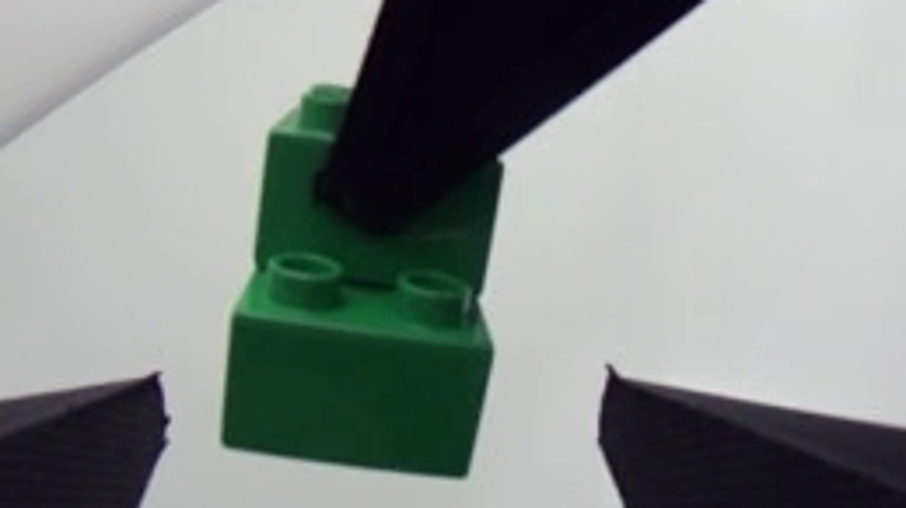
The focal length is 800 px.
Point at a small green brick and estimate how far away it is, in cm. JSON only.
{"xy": [355, 359], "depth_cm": 9.6}
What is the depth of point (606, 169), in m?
0.447
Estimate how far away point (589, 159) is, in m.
0.457
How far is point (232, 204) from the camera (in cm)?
50.0
